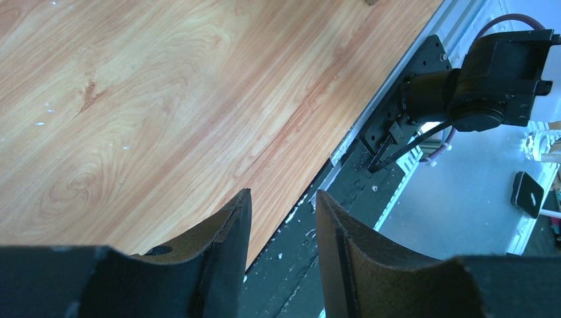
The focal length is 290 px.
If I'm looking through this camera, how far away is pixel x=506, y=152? Around 0.559 metres.
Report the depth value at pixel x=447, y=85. Maybe 0.321 metres.
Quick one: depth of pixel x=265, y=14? Somewhere near 0.273 metres.
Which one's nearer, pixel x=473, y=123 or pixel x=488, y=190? Pixel x=473, y=123 is nearer.
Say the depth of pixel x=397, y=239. Looks like 0.403 metres.
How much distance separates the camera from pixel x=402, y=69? Close to 0.380 metres.
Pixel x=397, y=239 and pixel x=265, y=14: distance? Just about 0.334 metres.
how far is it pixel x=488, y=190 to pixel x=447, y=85 Best guess: 0.322 metres.
